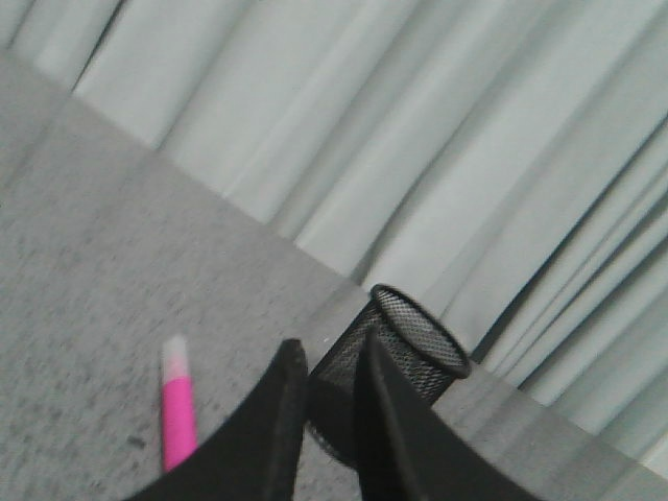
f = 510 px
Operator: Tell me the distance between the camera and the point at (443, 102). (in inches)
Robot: 24.5 inches
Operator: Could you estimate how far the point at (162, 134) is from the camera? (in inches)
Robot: 24.1 inches
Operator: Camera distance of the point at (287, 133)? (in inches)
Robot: 23.7 inches
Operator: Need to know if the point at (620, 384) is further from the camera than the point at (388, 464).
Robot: Yes
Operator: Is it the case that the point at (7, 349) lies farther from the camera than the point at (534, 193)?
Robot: No
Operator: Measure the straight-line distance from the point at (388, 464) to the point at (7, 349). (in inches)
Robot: 9.5 inches
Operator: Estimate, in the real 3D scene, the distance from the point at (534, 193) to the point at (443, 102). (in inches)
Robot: 8.1 inches
